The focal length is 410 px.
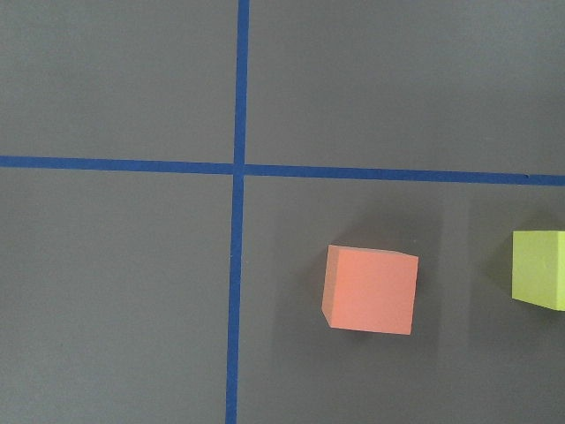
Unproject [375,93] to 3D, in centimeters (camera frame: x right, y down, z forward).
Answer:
(8.5, -11.0, 37.4)

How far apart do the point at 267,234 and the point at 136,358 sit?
16.3cm

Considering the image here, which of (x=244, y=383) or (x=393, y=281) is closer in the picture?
(x=393, y=281)

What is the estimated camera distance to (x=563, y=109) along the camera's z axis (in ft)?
1.243

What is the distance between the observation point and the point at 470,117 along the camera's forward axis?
377 millimetres

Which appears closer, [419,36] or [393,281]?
[393,281]

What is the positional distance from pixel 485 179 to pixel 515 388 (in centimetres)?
19.6

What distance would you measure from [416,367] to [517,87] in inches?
10.79

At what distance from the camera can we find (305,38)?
0.372 m

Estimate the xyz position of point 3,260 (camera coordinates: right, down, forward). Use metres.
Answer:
(-0.250, 0.042, 0.367)

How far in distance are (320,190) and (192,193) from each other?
0.381 feet

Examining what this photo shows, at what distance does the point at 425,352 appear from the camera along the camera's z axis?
1.235 ft

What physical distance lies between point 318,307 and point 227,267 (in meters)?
0.091

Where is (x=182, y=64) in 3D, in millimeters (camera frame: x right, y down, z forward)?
(-90, -135, 370)

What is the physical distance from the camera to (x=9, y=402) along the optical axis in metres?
0.368

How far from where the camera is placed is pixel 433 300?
0.376 meters

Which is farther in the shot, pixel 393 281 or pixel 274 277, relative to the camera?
pixel 274 277

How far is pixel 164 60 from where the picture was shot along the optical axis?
14.54 inches

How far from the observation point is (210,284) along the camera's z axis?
14.62 inches

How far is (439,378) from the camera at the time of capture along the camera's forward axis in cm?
37.7

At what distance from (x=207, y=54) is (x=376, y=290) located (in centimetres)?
25.2
